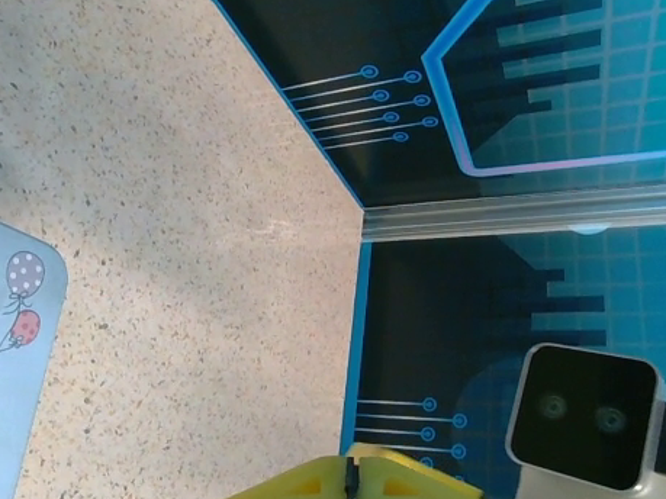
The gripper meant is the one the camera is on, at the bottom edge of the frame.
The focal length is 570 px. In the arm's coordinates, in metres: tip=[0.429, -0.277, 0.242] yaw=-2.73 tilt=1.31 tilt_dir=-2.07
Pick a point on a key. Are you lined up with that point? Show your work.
Key: at (350, 483)
Going straight down, the gripper lands: left of the image
Error right in the image ≈ -0.014 m (measured parallel to the ground, though from here the point appears right of the landing spot)
Error up in the image ≈ 0.004 m
Image right, in the arm's axes = (cos(yaw), sin(yaw)) = (cos(-2.73), sin(-2.73)) = (-0.916, -0.400)
Image up, in the arm's axes = (-sin(yaw), cos(yaw)) = (0.400, -0.916)
Move = error right · image right + error up · image up = -0.014 · (-0.916, -0.400) + 0.004 · (0.400, -0.916) = (0.014, 0.002) m
Goal = tip + move = (0.429, -0.277) + (0.014, 0.002) = (0.443, -0.275) m
Distance to move = √(0.014² + 0.002²) = 0.014 m
Lined up (within 0.02 m)? 0.014 < 0.02, so yes
